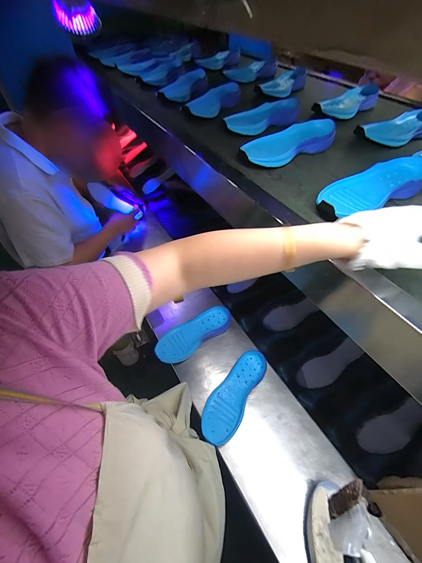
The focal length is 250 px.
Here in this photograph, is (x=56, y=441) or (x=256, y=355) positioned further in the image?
(x=256, y=355)

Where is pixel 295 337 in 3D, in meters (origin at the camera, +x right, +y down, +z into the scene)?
(0.268, 0.183, 0.788)

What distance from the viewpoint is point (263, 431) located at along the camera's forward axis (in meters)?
0.601

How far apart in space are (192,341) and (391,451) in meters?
0.564

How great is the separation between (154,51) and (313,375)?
1.552 meters

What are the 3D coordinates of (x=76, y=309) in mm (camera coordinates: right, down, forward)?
(-115, 25, 209)

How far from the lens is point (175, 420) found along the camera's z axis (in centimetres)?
46.2

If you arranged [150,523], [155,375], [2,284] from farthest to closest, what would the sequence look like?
[155,375] → [150,523] → [2,284]

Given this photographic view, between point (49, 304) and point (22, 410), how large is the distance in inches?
3.07

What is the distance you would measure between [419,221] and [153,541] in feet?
1.435

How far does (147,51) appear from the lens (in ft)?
3.958

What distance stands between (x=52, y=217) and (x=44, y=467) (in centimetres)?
74.0

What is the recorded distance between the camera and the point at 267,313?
0.843 metres

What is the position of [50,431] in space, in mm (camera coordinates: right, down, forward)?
(-122, 114, 180)

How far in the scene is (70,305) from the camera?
0.205m

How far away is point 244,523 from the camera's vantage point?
0.450 m

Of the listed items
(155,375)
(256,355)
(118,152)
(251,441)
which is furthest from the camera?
(118,152)

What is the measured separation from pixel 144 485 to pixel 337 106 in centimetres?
102.2

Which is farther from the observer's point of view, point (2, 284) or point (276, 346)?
point (276, 346)

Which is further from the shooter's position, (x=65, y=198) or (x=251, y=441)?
(x=65, y=198)

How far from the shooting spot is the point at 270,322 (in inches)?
32.86

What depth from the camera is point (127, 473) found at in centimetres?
21.2

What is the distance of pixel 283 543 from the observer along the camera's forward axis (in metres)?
0.462
